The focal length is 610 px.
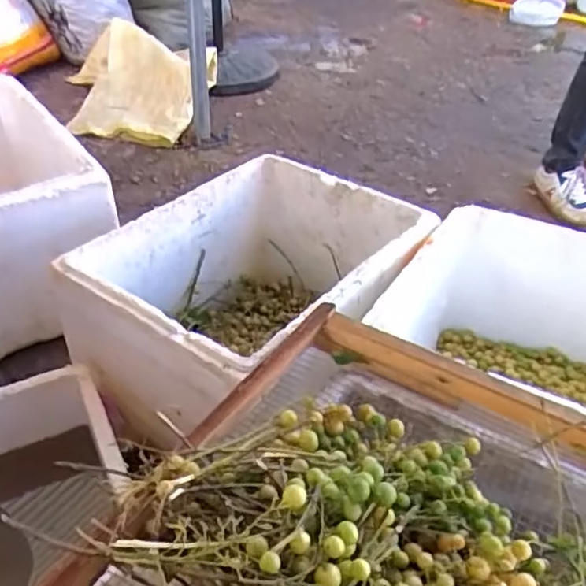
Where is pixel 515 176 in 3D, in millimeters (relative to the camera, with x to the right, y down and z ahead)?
(565, -297, 1548)

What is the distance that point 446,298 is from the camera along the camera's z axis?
3.407 feet

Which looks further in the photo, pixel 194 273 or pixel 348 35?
pixel 348 35

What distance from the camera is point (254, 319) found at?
109.3 centimetres

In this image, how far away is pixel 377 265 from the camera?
84.3cm

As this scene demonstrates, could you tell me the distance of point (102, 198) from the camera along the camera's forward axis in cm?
101.6

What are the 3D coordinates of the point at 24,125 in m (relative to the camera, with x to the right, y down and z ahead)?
(-0.565, -0.353, 1.285)

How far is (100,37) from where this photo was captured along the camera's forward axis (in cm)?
205.6

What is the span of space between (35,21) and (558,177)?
1752 millimetres

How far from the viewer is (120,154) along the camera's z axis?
5.346ft

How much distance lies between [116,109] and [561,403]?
1638 millimetres

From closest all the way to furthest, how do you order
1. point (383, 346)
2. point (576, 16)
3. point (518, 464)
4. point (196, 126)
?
point (518, 464) < point (383, 346) < point (196, 126) < point (576, 16)

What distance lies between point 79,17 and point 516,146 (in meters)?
1.473

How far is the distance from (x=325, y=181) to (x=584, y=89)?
668mm

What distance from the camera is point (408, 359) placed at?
25.87 inches

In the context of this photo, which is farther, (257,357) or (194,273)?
(194,273)

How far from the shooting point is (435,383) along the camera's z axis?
64.5cm

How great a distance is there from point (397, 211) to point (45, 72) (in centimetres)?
155.1

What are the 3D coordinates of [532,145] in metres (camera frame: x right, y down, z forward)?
(0.628, -0.387, 1.596)

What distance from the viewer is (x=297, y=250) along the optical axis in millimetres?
1176

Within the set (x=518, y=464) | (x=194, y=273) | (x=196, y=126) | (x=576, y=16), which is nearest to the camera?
(x=518, y=464)

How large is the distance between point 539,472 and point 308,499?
0.275 m

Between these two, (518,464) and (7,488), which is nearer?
(518,464)
